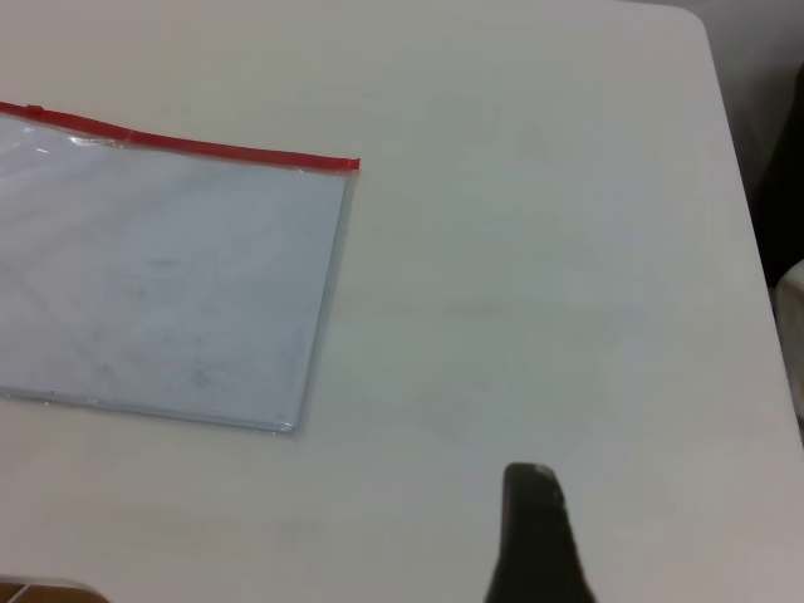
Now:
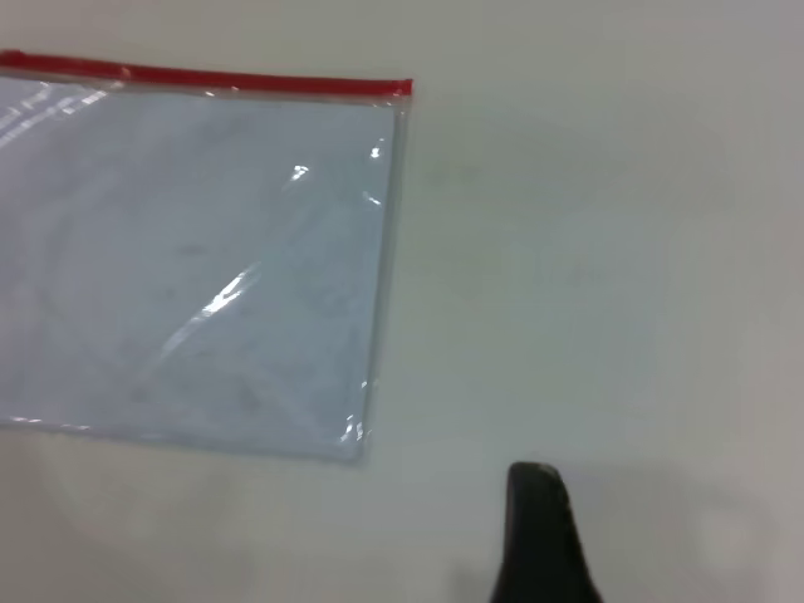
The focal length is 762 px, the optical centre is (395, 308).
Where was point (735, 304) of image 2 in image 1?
[607, 335]
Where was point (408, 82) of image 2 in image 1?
[357, 161]
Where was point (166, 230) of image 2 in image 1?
[144, 247]
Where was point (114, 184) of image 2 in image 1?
[103, 210]
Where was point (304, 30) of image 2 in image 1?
[276, 123]
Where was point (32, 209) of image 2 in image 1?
[26, 222]
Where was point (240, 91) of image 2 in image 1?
[221, 157]
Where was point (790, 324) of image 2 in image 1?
[650, 352]
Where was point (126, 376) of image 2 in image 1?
[90, 355]
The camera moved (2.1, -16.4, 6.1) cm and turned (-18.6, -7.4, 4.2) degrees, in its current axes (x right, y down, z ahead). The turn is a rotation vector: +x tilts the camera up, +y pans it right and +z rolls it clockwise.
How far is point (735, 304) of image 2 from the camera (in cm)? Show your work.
In image 1: (607, 335)
Lens distortion: small
With the camera's turn undone = (607, 335) rotated by (18.6, 7.4, -4.2) degrees = (723, 55)
Disparity in y = 55 - 304 = -249 px
Pixels from centre = 55 - 308 = -253 px
Depth = (focal length · move down - pixels from centre · move ahead) / disparity = (762 · (-16.4) - (-253) · 6.1) / (-249) = (-12496.8 - (-1543.3)) / (-249) = -10953.5 / (-249) = 44.0 cm
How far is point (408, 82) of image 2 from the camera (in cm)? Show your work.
In image 1: (357, 161)
Lens distortion: small
With the camera's turn undone = (357, 161) rotated by (18.6, 7.4, -4.2) degrees = (436, -124)
Disparity in y = -124 - 82 = -206 px
Pixels from centre = -124 - 308 = -432 px
Depth = (focal length · move down - pixels from centre · move ahead) / disparity = (762 · (-16.4) - (-432) · 6.1) / (-206) = (-12496.8 - (-2635.2)) / (-206) = -9861.6 / (-206) = 47.9 cm
